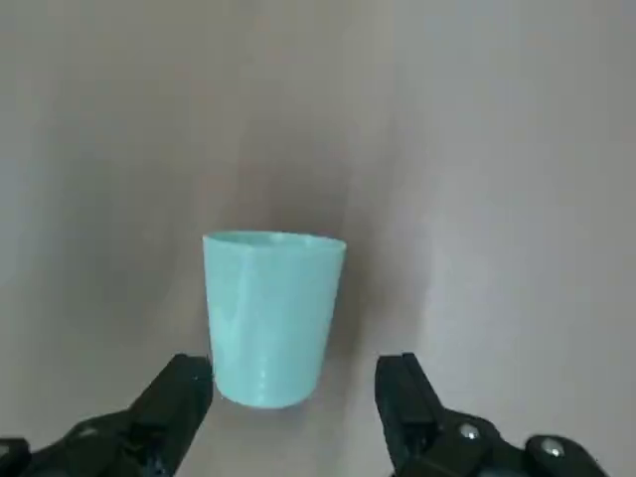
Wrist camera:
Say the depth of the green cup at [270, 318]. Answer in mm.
Roughly 180 mm.
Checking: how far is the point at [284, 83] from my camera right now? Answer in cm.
Roughly 24.4 cm.
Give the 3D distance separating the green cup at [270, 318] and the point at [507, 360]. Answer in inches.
Roughly 5.7 in.
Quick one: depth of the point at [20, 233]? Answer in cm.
Roughly 25.8 cm.
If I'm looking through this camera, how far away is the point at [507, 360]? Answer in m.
Roughly 0.224 m.
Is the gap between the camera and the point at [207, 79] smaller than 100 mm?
No.
